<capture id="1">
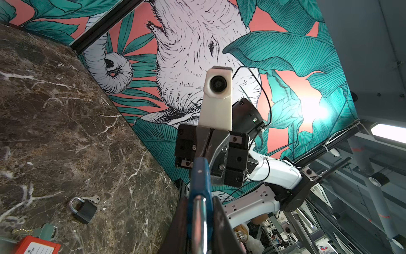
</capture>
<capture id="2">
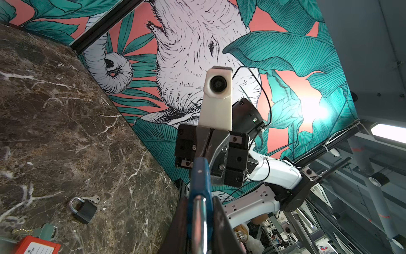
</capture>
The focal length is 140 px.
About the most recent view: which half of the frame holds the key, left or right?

left

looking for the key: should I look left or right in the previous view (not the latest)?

left

